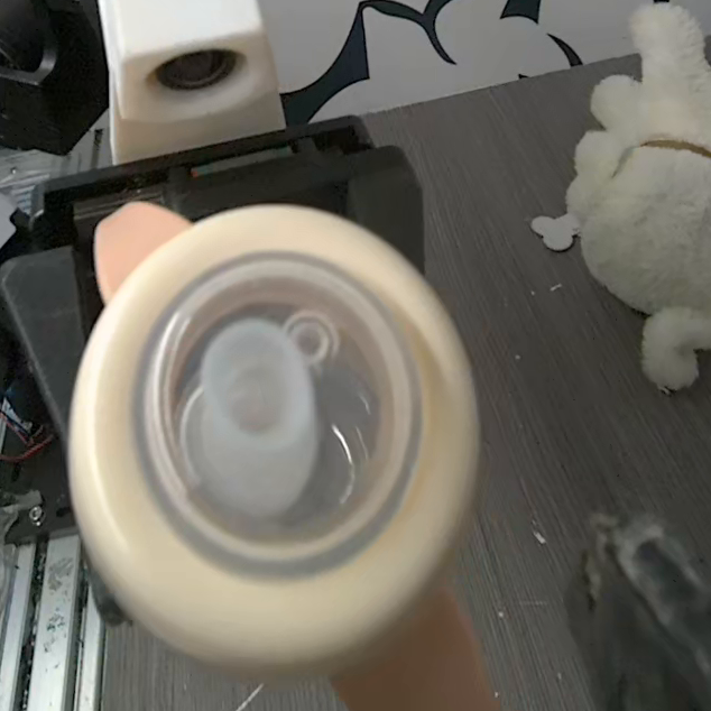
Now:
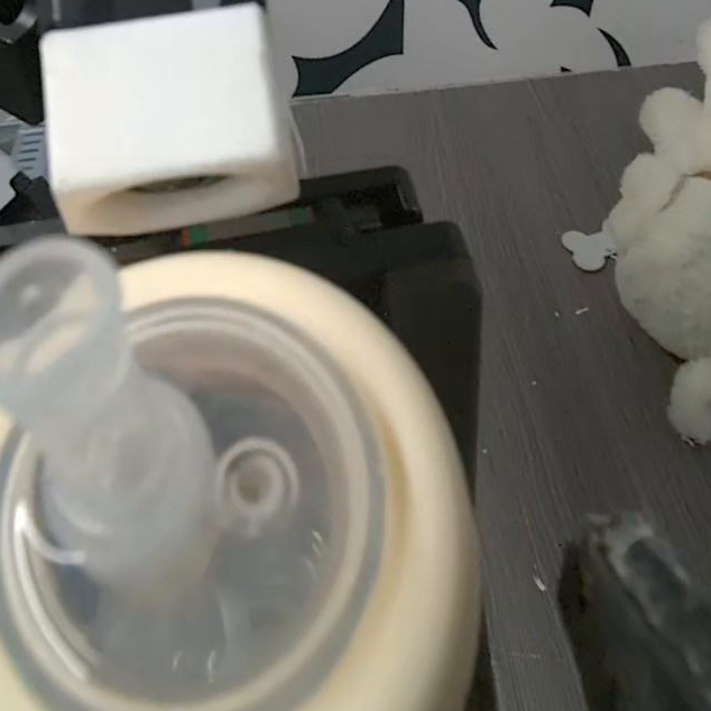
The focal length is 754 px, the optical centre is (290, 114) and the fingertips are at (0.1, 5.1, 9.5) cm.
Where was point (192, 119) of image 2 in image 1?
[208, 12]
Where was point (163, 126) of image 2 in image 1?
[188, 16]
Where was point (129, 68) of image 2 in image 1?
out of view
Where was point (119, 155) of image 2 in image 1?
[161, 35]
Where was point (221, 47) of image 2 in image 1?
out of view
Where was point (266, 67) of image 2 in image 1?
out of view
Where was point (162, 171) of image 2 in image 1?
[191, 44]
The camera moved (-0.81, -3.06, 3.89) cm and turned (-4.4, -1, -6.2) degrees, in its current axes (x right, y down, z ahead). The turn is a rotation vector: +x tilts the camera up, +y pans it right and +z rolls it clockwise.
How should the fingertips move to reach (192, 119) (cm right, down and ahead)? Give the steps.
Match in image 1: (208, 12)
Lens distortion: small
Without the rotation = (208, 12) rotated by (4.4, 1, 6.2) degrees = (235, -55)
Disparity in y = -55 - 119 = -174 px
Pixels from centre = -55 - 114 = -169 px
Depth = (focal length · move down - pixels from centre · move ahead) / disparity = (754 · (-3.06) - (-169) · 3.89) / (-174) = (-2307.24 - (-657.41)) / (-174) = -1649.83 / (-174) = 9.5 cm
Right of the camera = (x - centre x) · depth / focal length = (192 - 290) · 9.5 / 754 = -1.2 cm
Down from the camera = (y - centre y) · depth / focal length = (119 - 114) · 9.5 / 754 = 0.1 cm
Offset = (right, down, depth) - fingertips = (-1.2, 0.1, 9.5) - (0.1, 5.1, 9.5) = (-1.3, -5.0, 0.0) cm
Would the fingertips close on that exact spot? no
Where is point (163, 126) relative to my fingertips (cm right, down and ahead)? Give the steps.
Match in image 1: (188, 16)
Lens distortion: small
Without the rotation = (188, 16) rotated by (4.4, 1, 6.2) degrees = (215, -53)
Disparity in y = -53 - 126 = -179 px
Pixels from centre = -53 - 114 = -167 px
Depth = (focal length · move down - pixels from centre · move ahead) / disparity = (754 · (-3.06) - (-167) · 3.89) / (-179) = (-2307.24 - (-649.63)) / (-179) = -1657.61 / (-179) = 9.3 cm
Right of the camera = (x - centre x) · depth / focal length = (163 - 290) · 9.3 / 754 = -1.6 cm
Down from the camera = (y - centre y) · depth / focal length = (126 - 114) · 9.3 / 754 = 0.1 cm
Offset = (right, down, depth) - fingertips = (-1.6, 0.1, 9.3) - (0.1, 5.1, 9.5) = (-1.7, -5.0, -0.2) cm
Would the fingertips close on that exact spot? no
